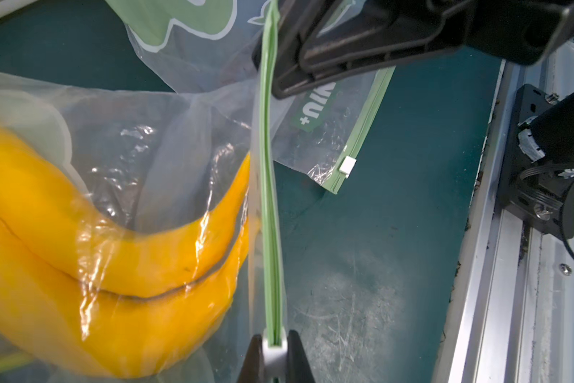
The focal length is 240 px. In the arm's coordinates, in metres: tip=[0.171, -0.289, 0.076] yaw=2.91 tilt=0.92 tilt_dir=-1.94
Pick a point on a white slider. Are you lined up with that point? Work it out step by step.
White slider: pixel (274, 357)
Where the gripper would land if lowered vertically: (274, 325)
Offset right in the picture ≈ -0.002 m
Offset up in the picture ≈ -0.008 m
Picture right, in the arm's axes = (cos(yaw), sin(yaw)) = (cos(2.91), sin(2.91)) = (-0.973, 0.230)
Picture up, in the arm's axes = (-sin(yaw), cos(yaw)) = (-0.230, -0.973)
Move = offset right × picture right + offset up × picture up = -0.002 × (-0.973, 0.230) + (-0.008) × (-0.230, -0.973) = (0.004, 0.007) m
New position = tip + move = (0.171, -0.289) + (0.004, 0.007) = (0.175, -0.282) m
Distance to move = √(0.004² + 0.007²) = 0.008 m
Lined up (within 0.02 m)? 0.008 < 0.02, so yes
